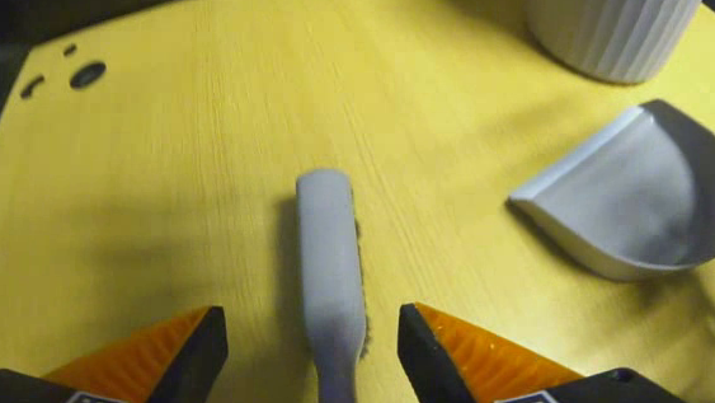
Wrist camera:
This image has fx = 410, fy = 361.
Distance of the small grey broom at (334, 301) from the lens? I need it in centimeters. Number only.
19.7

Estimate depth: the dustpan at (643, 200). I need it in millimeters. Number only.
279

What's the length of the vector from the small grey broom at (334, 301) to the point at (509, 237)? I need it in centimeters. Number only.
14.2

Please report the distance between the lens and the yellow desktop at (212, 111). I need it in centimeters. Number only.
33.2

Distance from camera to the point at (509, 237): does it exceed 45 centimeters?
Nope.

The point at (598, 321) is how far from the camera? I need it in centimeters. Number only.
23.7

